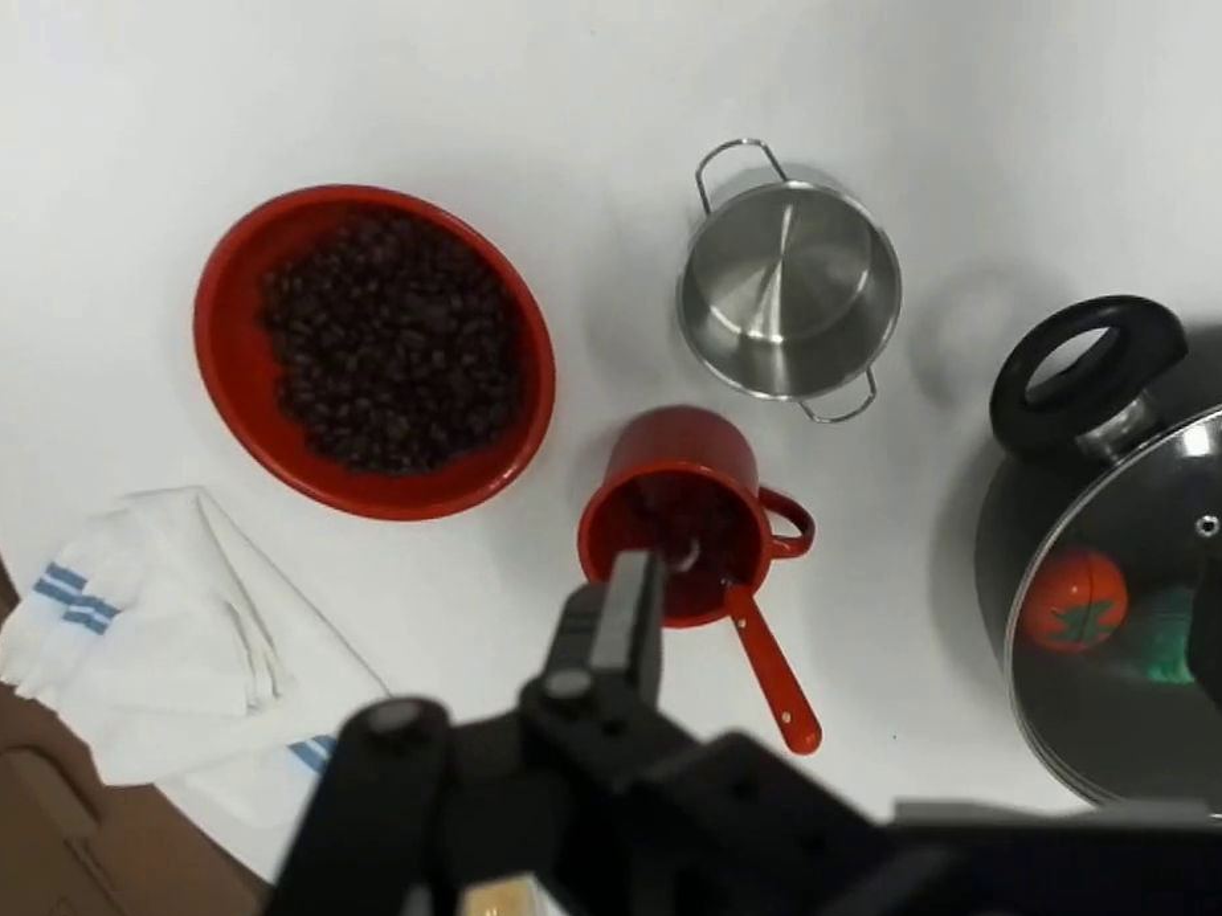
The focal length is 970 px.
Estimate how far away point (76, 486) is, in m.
0.534
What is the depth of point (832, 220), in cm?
45.4
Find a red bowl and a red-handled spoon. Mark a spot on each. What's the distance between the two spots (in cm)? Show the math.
Red bowl: at (289, 223), depth: about 42.2 cm
Red-handled spoon: at (783, 692), depth: about 41.8 cm
Difference in the image plane: about 29.5 cm
Depth difference = 42.2 - 41.8 = 0.4 cm
Distance = sqrt(difference in the image plane^2 + depth difference^2) = sqrt(29.5^2 + 0.4^2) = 29.5 cm
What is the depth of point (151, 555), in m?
0.529
